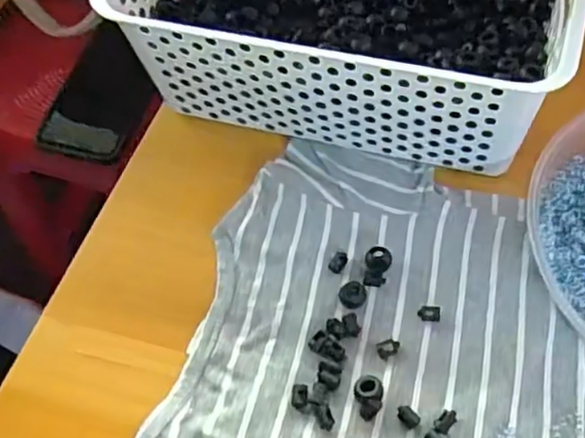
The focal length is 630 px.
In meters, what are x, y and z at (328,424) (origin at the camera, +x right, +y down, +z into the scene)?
(0.022, 0.122, 0.375)

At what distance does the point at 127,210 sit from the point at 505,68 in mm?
285

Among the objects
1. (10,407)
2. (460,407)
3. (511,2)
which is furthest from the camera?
(511,2)

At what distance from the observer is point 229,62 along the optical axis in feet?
1.377

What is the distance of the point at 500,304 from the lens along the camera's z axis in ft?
1.328

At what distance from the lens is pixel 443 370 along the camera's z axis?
38.9 cm

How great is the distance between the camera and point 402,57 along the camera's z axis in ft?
1.440

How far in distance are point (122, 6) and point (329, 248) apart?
0.213 m

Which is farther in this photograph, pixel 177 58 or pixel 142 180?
pixel 142 180

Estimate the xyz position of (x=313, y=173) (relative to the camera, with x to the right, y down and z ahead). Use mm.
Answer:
(16, -33, 463)

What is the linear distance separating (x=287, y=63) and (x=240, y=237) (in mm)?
122

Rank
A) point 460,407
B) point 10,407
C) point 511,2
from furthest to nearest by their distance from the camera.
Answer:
point 511,2, point 10,407, point 460,407

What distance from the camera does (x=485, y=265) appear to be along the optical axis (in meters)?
0.419

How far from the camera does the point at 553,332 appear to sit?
39.0cm

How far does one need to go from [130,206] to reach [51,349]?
0.111 m

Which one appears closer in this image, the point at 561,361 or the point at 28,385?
the point at 561,361

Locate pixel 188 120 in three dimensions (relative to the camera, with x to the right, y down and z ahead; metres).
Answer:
(-0.079, -0.076, 0.507)

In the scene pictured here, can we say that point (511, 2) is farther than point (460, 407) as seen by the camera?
Yes

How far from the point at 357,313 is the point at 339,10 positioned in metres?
0.233

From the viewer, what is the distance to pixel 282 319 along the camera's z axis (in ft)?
1.368

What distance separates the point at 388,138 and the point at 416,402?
0.181m

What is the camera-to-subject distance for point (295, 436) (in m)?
0.379

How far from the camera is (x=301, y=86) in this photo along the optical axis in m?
0.419
